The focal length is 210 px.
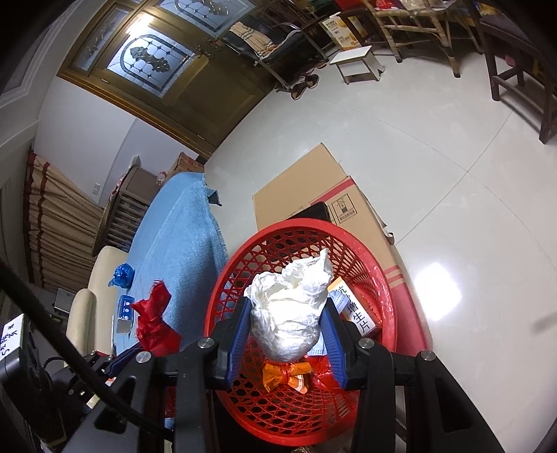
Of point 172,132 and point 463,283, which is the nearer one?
point 463,283

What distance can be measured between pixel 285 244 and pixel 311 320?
16.4 centimetres

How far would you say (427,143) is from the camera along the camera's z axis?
69.0 centimetres

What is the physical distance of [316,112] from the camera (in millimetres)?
1308

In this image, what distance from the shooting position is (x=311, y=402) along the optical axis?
0.697ft

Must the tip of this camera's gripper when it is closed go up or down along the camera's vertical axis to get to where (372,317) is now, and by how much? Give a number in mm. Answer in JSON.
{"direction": "down", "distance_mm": 45}

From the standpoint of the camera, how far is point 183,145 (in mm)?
2257

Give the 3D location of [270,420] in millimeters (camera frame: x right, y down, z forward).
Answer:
(-13, 190, 176)

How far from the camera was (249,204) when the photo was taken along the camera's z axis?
1429mm

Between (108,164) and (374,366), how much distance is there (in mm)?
3158

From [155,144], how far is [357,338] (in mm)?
2870

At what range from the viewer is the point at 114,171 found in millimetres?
2045

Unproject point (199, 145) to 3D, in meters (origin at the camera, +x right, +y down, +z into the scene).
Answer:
(-1.039, -1.252, 2.335)

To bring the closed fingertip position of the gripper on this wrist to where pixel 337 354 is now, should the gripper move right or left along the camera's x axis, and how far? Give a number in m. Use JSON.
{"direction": "right", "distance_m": 0.020}

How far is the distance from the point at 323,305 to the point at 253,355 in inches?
8.79

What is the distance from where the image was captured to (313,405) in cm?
20.3

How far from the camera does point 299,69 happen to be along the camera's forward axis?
6.053 ft

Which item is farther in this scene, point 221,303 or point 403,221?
point 403,221

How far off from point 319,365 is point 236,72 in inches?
108.95

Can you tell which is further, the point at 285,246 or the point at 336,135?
the point at 336,135

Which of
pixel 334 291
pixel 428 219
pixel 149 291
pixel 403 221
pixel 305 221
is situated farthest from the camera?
pixel 403 221

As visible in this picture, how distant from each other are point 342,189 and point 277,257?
0.187 metres

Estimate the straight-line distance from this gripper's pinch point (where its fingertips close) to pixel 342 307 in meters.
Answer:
0.132

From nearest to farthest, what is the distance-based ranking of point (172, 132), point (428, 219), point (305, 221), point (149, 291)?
point (305, 221) < point (149, 291) < point (428, 219) < point (172, 132)

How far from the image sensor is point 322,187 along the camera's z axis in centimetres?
40.5

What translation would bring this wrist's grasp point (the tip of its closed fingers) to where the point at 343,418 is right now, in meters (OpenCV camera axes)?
(0.050, 0.107, 0.001)

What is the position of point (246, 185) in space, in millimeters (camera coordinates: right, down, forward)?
(-264, -454, 1551)
